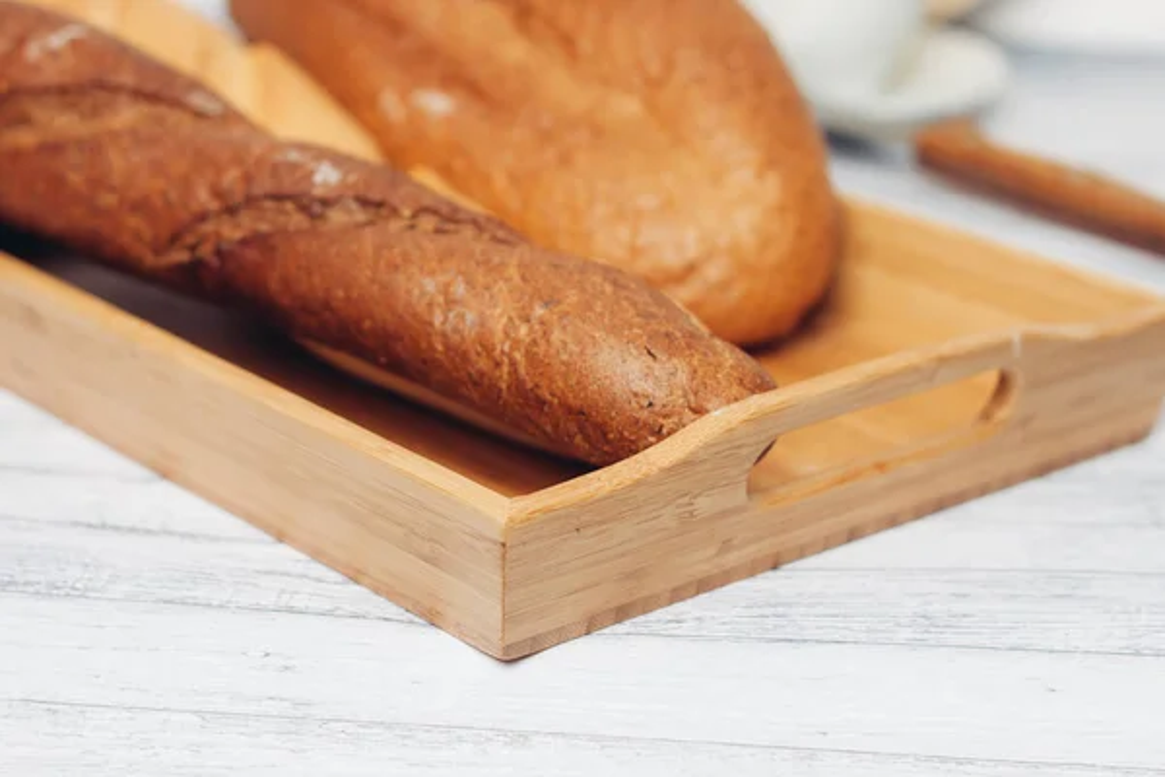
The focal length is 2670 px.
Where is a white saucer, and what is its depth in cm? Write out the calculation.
Pixel: (921, 90)
Edge pixels: (822, 123), (1006, 59)
Apparent size = √((1006 - 822)² + (123 - 59)²) = 195 px
Actual size ≈ 11.5 cm
Depth = focal length × actual size / apparent size = 2670 × 11.5 / 195 = 157.5 cm
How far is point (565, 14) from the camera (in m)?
1.238
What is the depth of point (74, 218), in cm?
116.0
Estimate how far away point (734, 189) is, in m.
1.171
